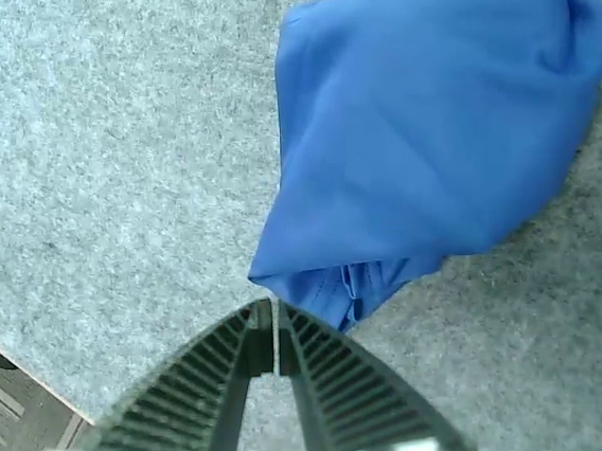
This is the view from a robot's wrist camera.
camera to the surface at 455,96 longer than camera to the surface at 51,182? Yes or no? no
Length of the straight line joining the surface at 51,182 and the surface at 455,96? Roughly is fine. 25 centimetres
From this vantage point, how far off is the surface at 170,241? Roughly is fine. 29 centimetres
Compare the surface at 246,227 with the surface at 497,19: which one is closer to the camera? the surface at 497,19
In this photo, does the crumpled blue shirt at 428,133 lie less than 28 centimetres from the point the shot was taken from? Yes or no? yes
